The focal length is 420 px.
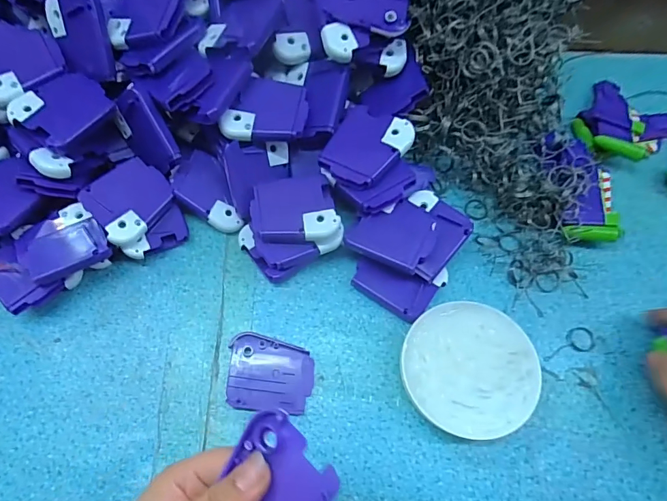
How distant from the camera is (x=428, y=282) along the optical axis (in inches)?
12.56

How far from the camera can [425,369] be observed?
297 millimetres

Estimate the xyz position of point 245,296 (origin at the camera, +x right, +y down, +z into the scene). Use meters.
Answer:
(-0.070, 0.037, 0.320)

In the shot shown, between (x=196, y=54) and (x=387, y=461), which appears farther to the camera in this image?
(x=196, y=54)

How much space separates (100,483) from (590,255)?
0.403 m

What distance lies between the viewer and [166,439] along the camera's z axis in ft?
0.893

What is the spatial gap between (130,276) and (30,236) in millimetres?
76

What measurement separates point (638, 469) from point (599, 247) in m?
0.163

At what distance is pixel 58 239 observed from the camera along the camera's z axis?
290mm

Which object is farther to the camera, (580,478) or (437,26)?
(437,26)

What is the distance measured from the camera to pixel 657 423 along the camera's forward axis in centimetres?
31.2

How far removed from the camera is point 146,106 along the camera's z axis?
0.297 metres

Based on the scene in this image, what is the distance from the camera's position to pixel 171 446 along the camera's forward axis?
271 mm

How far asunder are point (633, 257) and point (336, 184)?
0.244 meters

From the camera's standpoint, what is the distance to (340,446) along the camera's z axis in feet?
0.930

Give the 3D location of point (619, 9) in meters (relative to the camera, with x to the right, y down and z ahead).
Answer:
(0.245, -0.207, 0.425)

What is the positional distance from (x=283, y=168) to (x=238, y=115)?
0.171ft

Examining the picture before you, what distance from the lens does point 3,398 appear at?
0.270 metres

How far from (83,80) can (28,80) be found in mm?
37

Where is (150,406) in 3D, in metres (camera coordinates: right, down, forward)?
(-0.131, 0.112, 0.279)

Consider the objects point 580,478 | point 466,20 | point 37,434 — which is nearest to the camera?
point 37,434

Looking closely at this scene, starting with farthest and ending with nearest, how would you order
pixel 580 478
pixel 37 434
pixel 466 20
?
1. pixel 466 20
2. pixel 580 478
3. pixel 37 434

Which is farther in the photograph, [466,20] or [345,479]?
[466,20]
